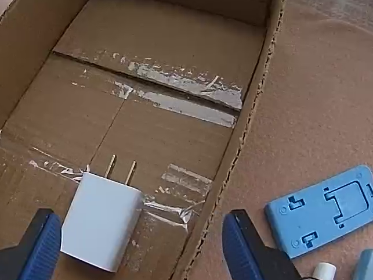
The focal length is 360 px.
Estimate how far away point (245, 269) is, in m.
0.085
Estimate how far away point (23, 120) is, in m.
0.256
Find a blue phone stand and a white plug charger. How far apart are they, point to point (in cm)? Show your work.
Blue phone stand: pixel (328, 209), depth ≈ 19.2 cm
White plug charger: pixel (100, 224), depth ≈ 18.6 cm
Difference in the image plane ≈ 13.5 cm
Depth difference = 19.2 - 18.6 = 0.6 cm
Total distance = √(difference in the image plane² + depth difference²) = √(13.5² + 0.6²) = 13.5 cm
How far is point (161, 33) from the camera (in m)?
0.272
